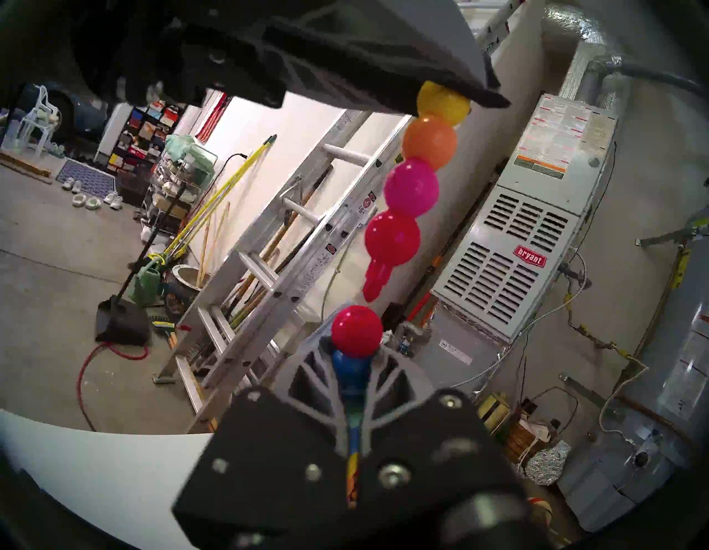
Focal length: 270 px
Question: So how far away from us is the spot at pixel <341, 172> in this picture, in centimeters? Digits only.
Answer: 150.3

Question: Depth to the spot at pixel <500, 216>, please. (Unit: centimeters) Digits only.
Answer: 100.0

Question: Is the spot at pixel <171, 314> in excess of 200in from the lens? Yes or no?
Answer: no

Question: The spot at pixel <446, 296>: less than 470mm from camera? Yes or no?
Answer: no

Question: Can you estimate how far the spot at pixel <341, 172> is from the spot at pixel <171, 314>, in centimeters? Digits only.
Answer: 139.9

